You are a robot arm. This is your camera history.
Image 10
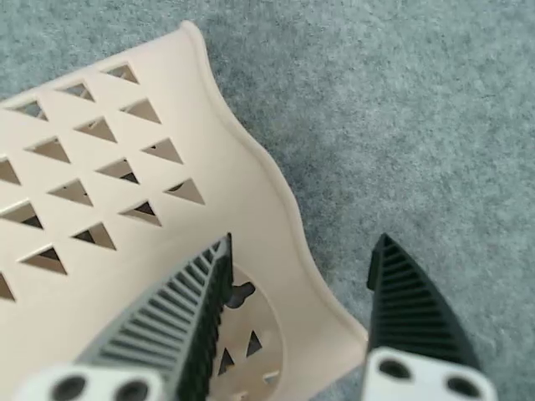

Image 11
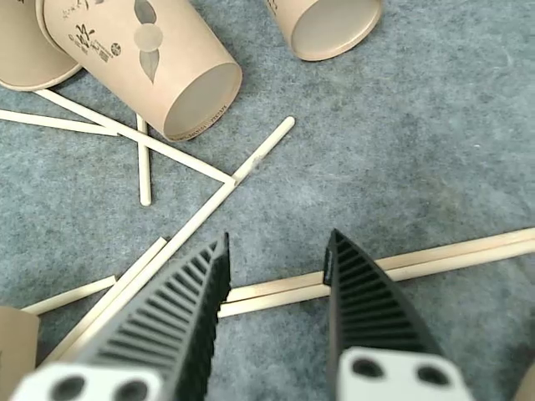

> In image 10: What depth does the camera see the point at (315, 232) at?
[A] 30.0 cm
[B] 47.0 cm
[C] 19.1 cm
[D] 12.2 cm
[C] 19.1 cm
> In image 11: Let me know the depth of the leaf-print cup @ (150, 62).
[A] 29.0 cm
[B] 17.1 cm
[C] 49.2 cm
[B] 17.1 cm
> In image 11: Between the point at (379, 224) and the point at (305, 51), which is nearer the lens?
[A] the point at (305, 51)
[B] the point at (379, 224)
[B] the point at (379, 224)
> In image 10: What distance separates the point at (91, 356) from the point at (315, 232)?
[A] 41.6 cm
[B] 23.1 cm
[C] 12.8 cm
[C] 12.8 cm
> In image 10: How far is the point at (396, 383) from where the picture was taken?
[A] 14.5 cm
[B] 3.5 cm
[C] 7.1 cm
[C] 7.1 cm
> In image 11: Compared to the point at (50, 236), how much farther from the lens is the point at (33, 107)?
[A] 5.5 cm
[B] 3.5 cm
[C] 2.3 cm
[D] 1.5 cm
[B] 3.5 cm
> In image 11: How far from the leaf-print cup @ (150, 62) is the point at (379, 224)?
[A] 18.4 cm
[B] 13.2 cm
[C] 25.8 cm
[B] 13.2 cm
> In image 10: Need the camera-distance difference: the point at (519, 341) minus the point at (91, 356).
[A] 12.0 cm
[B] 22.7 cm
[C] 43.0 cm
[A] 12.0 cm
